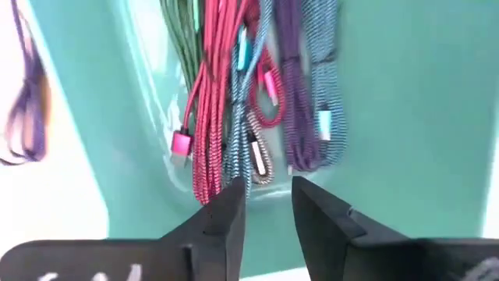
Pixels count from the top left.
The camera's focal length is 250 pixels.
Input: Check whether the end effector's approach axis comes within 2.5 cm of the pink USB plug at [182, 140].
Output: Nope
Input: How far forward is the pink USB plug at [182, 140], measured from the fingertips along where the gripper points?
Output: 3.1 in
